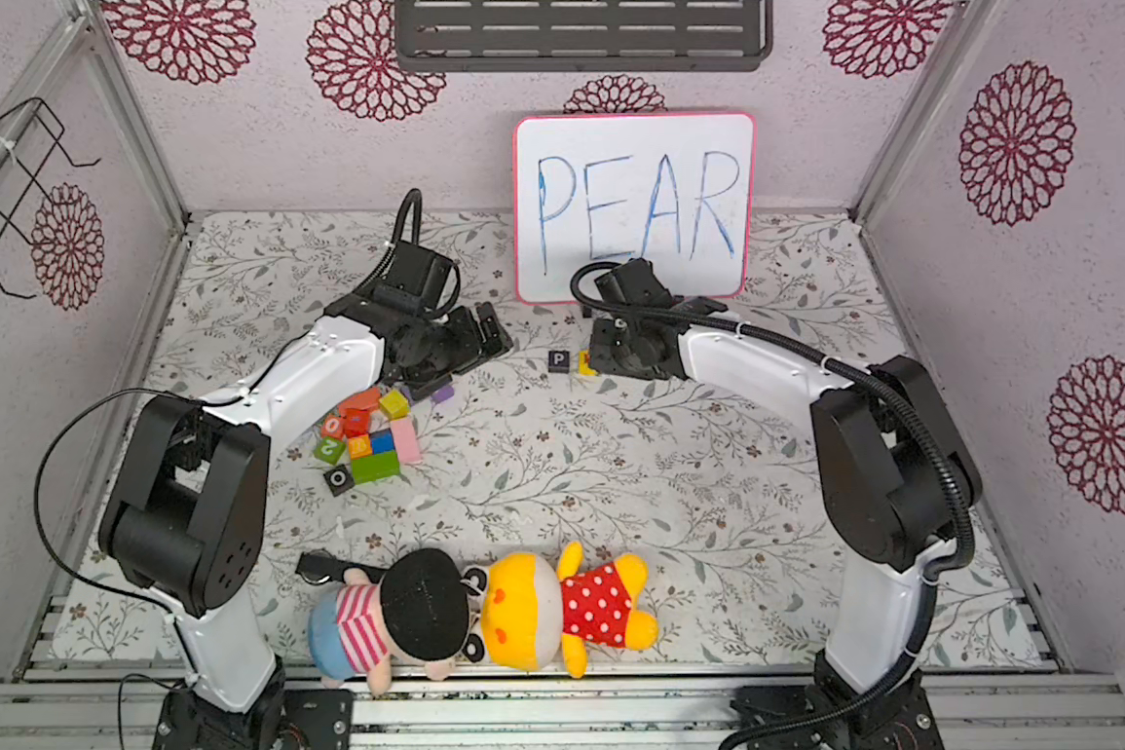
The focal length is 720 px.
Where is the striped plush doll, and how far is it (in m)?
(416, 614), 0.743 m
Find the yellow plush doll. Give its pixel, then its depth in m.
(533, 612), 0.761 m
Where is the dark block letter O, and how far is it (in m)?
(337, 477), 0.924 m
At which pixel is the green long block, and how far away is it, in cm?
(375, 466), 94.5 cm
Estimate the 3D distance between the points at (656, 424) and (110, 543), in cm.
69.3
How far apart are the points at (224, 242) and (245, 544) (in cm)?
79.3
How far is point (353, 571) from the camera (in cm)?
83.3
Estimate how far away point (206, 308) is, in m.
1.112
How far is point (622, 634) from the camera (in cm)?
77.0
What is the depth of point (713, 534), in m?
0.894
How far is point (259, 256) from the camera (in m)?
1.183
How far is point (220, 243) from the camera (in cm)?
120.3
